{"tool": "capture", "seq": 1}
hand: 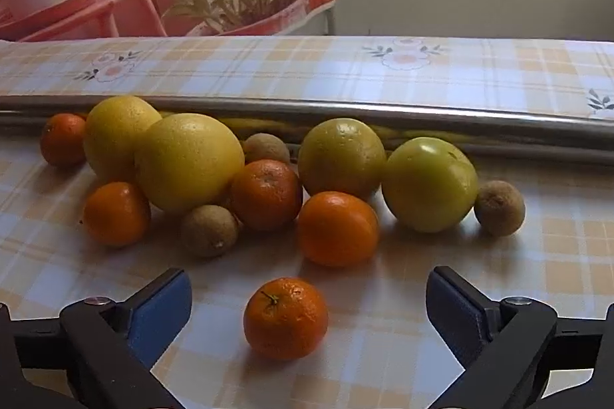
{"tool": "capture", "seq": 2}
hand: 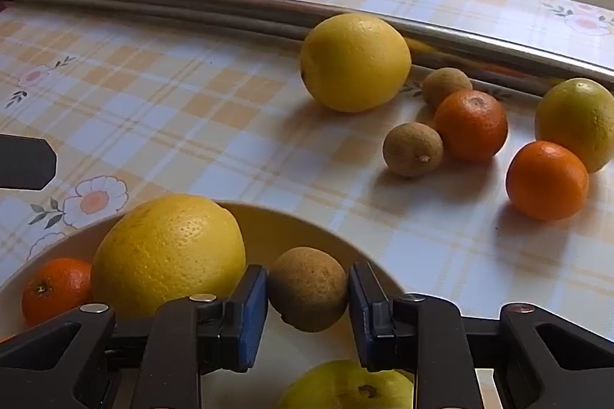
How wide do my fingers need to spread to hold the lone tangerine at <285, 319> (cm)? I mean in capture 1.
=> 3.4 centimetres
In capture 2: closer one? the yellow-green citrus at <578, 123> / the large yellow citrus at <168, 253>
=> the large yellow citrus
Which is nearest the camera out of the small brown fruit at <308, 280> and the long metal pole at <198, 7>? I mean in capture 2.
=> the small brown fruit
